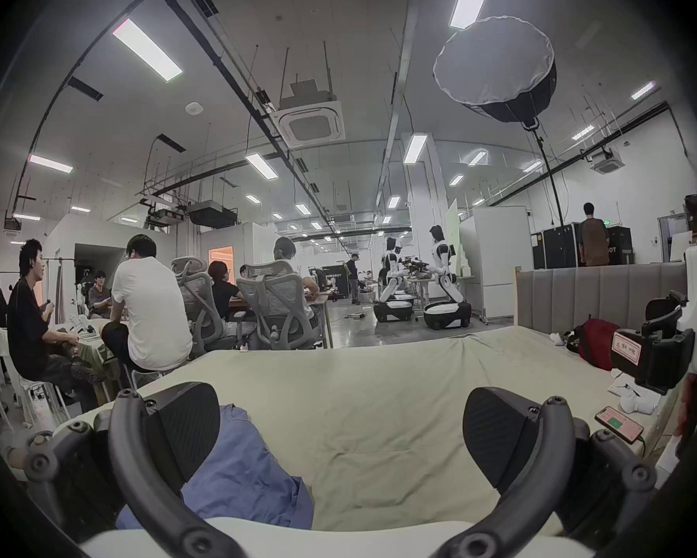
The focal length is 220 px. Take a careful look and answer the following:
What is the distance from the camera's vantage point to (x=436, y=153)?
228.24 inches

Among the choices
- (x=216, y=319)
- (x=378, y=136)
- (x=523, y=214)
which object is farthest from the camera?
(x=378, y=136)

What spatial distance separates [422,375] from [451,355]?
0.837 feet

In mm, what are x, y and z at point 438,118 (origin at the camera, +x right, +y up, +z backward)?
(2516, 4448, -4852)

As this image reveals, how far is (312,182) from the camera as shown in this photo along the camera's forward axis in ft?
25.185

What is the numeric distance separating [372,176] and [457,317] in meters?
6.179

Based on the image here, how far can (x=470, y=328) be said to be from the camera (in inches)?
111.25

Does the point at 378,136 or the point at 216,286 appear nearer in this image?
the point at 216,286

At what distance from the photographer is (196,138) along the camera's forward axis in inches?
173.37

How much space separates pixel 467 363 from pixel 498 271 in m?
2.811

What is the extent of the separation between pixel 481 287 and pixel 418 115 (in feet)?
15.904

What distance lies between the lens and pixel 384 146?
20.334ft

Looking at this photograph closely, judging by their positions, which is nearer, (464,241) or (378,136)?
(464,241)

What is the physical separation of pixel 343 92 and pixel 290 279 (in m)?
4.888

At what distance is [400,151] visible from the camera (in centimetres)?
620.3

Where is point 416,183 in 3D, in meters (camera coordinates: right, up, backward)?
(2.012, 2.813, -6.010)

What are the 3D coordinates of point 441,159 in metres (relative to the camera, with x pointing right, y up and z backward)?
(3.016, 3.867, -6.215)

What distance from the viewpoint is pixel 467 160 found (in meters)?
6.196

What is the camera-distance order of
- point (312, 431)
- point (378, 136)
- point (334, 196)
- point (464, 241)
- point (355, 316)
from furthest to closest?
point (334, 196)
point (378, 136)
point (355, 316)
point (464, 241)
point (312, 431)

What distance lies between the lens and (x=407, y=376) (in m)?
0.801

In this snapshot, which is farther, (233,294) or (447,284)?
(447,284)

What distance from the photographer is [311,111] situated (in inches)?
101.57

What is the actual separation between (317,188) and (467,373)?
8.260 metres
